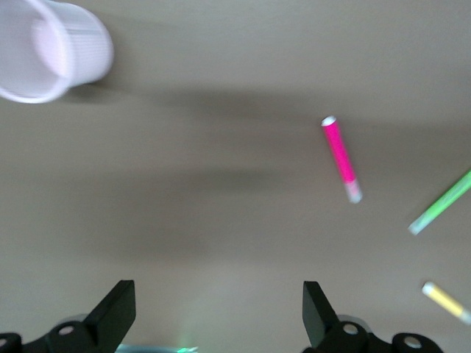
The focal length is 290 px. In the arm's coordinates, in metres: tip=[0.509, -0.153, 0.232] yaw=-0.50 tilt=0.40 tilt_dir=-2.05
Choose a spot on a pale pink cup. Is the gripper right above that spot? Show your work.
Pale pink cup: pixel (51, 47)
Spot straight below the gripper: (227, 142)
Offset right in the picture: about -0.192 m
Offset up in the picture: about 0.120 m
Picture right, in the arm's axes = (cos(yaw), sin(yaw)) = (cos(-0.50), sin(-0.50)) = (0.878, -0.479)
Picture up, in the arm's axes = (-sin(yaw), cos(yaw)) = (0.479, 0.878)
Move = offset right * picture right + offset up * picture up = -0.192 * (0.878, -0.479) + 0.120 * (0.479, 0.878) = (-0.111, 0.197) m
Goal = tip + move = (0.509, -0.153) + (-0.111, 0.197) = (0.398, 0.044) m
Length of the move = sqrt((-0.111)^2 + 0.197^2) = 0.226 m
Lined up (within 0.02 m)? 0.226 >= 0.02, so no
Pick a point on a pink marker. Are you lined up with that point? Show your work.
Pink marker: pixel (341, 159)
Spot straight below the gripper: (227, 142)
Offset right in the picture: about 0.150 m
Offset up in the picture: about -0.022 m
Picture right, in the arm's axes = (cos(yaw), sin(yaw)) = (cos(-0.50), sin(-0.50)) = (0.878, -0.479)
Picture up, in the arm's axes = (-sin(yaw), cos(yaw)) = (0.479, 0.878)
Move = offset right * picture right + offset up * picture up = 0.150 * (0.878, -0.479) + (-0.022) * (0.479, 0.878) = (0.121, -0.091) m
Goal = tip + move = (0.509, -0.153) + (0.121, -0.091) = (0.630, -0.244) m
Length of the move = sqrt(0.121^2 + (-0.091)^2) = 0.151 m
Lined up (within 0.02 m)? 0.151 >= 0.02, so no
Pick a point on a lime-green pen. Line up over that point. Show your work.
Lime-green pen: pixel (441, 204)
Spot straight below the gripper: (227, 142)
Offset right in the picture: about 0.306 m
Offset up in the picture: about -0.096 m
Picture right, in the arm's axes = (cos(yaw), sin(yaw)) = (cos(-0.50), sin(-0.50)) = (0.878, -0.479)
Picture up, in the arm's axes = (-sin(yaw), cos(yaw)) = (0.479, 0.878)
Move = offset right * picture right + offset up * picture up = 0.306 * (0.878, -0.479) + (-0.096) * (0.479, 0.878) = (0.223, -0.231) m
Goal = tip + move = (0.509, -0.153) + (0.223, -0.231) = (0.732, -0.384) m
Length of the move = sqrt(0.223^2 + (-0.231)^2) = 0.321 m
Already lined up (within 0.02 m)? 0.321 >= 0.02, so no
